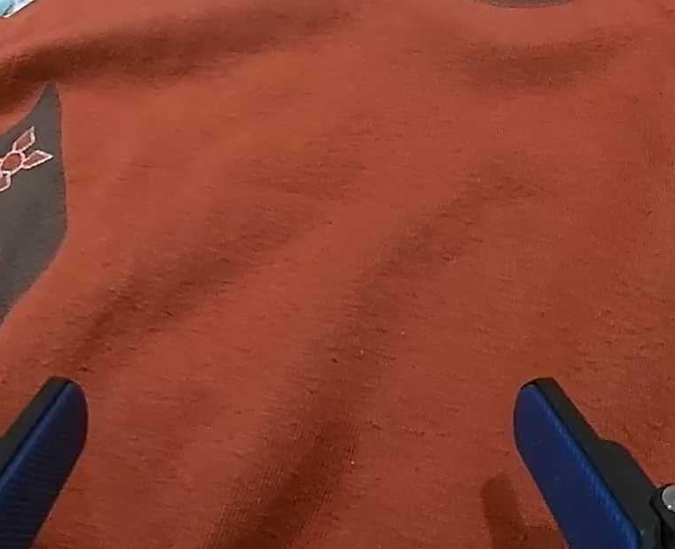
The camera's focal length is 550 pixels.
Not the pixel distance, the real one: how far is point x=590, y=207 from the rust-orange knitted sweater at x=350, y=195?
[A] 0.093 m
[B] 0.053 m
[C] 0.030 m
[D] 0.017 m
Answer:
A
Tell me how far into the scene the rust-orange knitted sweater at x=350, y=195 sits, measured from the camera.
[A] 0.215 m
[B] 0.302 m
[C] 0.154 m
Answer:
A
What distance separates point x=3, y=449 from the camera?
[A] 0.023 m
[B] 0.080 m
[C] 0.053 m
[D] 0.035 m
Answer:
B
how much farther is point x=380, y=472 compared to point x=11, y=455
[A] 0.127 m
[B] 0.082 m
[C] 0.053 m
Answer:
B
Is it the case that point x=590, y=207 lies farther from the camera than point x=53, y=60?
[A] No
[B] Yes
Answer:
A
If you stretched a string from point x=380, y=472 straight to point x=53, y=60, how long would it be?
[A] 0.621 m
[B] 0.300 m
[C] 0.209 m
[D] 0.432 m
Answer:
B
